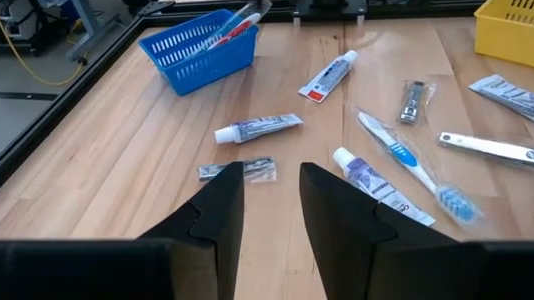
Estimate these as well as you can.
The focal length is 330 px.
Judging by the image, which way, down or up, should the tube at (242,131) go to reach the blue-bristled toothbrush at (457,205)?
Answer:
Down.
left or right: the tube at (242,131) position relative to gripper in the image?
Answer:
Left.
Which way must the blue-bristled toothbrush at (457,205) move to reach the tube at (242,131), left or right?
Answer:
Left.
